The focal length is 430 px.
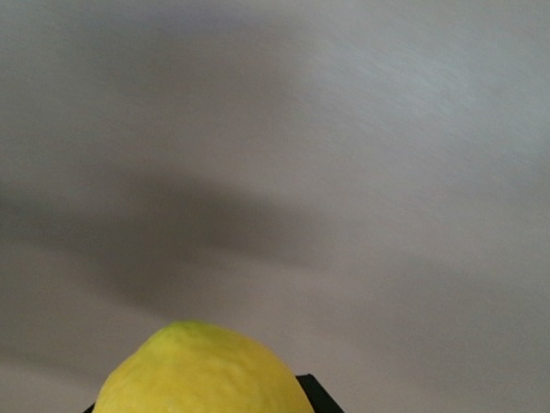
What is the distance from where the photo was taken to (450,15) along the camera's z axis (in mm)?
207

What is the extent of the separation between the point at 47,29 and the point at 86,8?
0.023 metres

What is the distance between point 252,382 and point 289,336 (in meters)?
0.163

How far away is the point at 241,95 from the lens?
21.9 centimetres

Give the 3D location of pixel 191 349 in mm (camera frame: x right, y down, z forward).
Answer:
(-21, 36, 104)

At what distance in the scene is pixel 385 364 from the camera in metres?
0.264

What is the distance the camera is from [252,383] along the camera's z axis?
101 mm

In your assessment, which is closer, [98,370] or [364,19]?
[364,19]

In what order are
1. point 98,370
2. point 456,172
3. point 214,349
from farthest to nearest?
point 98,370 → point 456,172 → point 214,349

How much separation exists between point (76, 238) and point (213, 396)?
18.1 cm

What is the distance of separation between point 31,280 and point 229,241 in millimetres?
125

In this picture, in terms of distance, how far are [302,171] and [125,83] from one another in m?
0.101

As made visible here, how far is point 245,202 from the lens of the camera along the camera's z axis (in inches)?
9.26

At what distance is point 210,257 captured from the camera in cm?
24.5

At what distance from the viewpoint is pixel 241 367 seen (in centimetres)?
10.3

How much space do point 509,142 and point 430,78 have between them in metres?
0.052

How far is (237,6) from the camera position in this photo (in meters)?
0.207

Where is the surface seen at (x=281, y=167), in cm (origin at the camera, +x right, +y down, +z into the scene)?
(0.3, -2.0, 22.9)

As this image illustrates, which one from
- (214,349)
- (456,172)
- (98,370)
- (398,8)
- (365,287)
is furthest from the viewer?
(98,370)

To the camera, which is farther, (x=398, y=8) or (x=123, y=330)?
(x=123, y=330)

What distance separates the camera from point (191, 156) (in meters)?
0.228

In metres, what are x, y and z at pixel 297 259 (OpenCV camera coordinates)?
(0.012, 0.030, 0.244)
